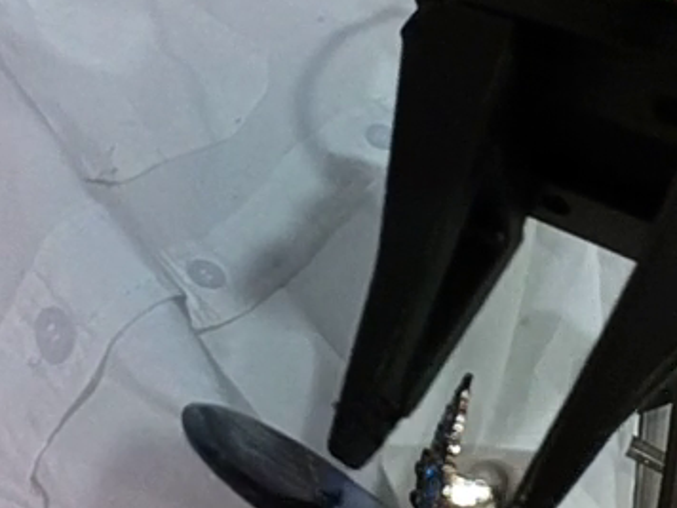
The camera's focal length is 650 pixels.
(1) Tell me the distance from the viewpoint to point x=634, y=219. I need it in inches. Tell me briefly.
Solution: The depth of point x=634, y=219 is 5.0 in.
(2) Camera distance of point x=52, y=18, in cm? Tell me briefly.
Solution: The depth of point x=52, y=18 is 24.4 cm.
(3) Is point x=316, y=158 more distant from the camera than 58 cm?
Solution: No.
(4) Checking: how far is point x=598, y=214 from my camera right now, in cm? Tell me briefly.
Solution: Relative to the camera, point x=598, y=214 sits at a depth of 13.4 cm.
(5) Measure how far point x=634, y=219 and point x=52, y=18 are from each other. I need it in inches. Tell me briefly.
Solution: distance from point x=634, y=219 to point x=52, y=18 is roughly 9.3 in
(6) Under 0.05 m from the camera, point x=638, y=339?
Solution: No.
